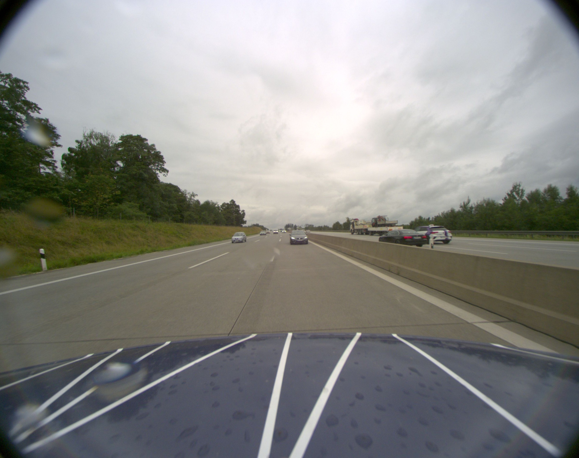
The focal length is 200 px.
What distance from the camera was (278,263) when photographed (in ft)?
32.4

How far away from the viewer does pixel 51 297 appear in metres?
5.84

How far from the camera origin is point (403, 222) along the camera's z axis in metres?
30.9

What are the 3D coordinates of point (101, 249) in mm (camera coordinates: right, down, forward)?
(-15823, 1491, 16962)

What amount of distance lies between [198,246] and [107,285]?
55.7 ft

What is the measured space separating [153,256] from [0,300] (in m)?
9.40

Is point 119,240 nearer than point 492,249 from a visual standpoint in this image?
No

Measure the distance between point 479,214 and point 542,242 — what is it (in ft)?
172

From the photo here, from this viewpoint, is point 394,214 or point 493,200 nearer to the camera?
point 394,214

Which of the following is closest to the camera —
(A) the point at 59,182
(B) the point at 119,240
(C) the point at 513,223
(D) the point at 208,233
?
(B) the point at 119,240

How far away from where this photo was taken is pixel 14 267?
11.1 metres

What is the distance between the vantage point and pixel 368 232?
4096cm

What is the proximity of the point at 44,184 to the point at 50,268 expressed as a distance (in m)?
18.5

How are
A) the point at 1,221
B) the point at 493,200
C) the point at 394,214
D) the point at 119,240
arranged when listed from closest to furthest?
the point at 1,221
the point at 119,240
the point at 394,214
the point at 493,200

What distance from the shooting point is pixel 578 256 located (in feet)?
30.8

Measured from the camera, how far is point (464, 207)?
6660cm

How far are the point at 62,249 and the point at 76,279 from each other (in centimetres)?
1059

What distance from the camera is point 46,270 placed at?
391 inches

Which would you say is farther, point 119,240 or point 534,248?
point 119,240

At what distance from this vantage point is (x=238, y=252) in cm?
1570

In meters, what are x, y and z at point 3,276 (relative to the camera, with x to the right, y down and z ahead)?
(-12.24, 1.93, 8.67)

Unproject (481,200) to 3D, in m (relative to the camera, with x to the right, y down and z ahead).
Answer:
(58.78, -9.52, 62.49)

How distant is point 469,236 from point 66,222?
1263 inches
